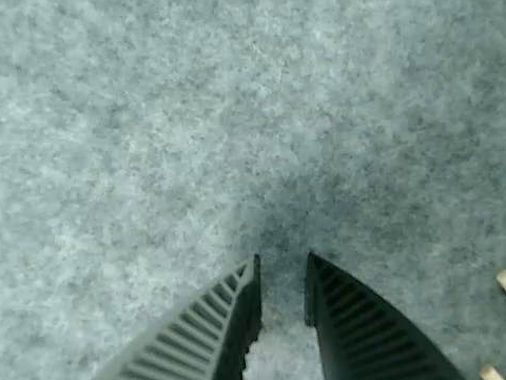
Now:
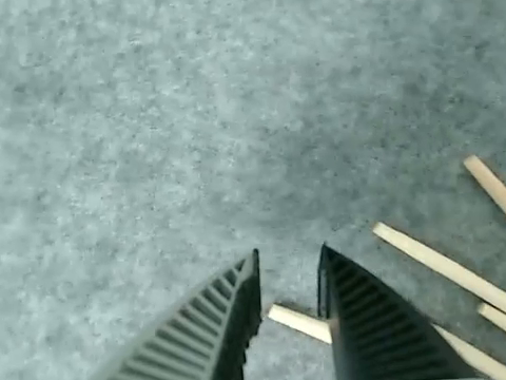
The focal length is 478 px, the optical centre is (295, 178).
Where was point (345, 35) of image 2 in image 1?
out of view
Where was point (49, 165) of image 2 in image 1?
[139, 74]
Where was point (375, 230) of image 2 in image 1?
[498, 276]
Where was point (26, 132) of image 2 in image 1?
[124, 22]
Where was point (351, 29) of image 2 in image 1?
out of view
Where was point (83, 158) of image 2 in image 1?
[187, 81]
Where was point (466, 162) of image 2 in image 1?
out of view
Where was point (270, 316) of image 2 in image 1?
hidden
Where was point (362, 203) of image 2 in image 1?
[494, 241]
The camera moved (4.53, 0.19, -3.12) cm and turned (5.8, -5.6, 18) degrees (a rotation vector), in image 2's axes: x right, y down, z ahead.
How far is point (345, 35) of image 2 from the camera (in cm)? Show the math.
In image 1: out of view, so can't triangulate
Depth by eye ≈ 14.2 cm
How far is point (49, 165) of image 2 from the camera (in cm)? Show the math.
In image 1: (139, 74)
Lens distortion: small
Corrected for the turn = (139, 74) rotated by (-5.8, 5.6, -18) degrees = (174, 169)
Parallax in x = 174 - 49 = 125 px
Pixels from centre = 174 - 295 = -121 px
Depth = (focal length * move right - pixels from centre * move ahead) / parallax = (478 * 4.53 - (-121) * (-3.12)) / 125 = (2165.34 - 377.52) / 125 = 1787.82 / 125 = 14.3 cm
